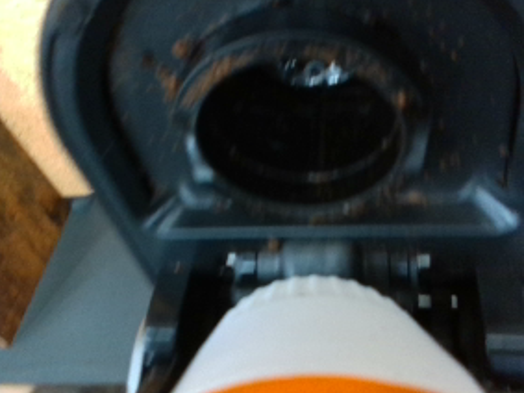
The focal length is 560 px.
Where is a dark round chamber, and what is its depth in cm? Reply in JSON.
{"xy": [293, 143], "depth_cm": 15.8}
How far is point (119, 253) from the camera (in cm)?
57.3
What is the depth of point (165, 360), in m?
0.169
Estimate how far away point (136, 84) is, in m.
0.137
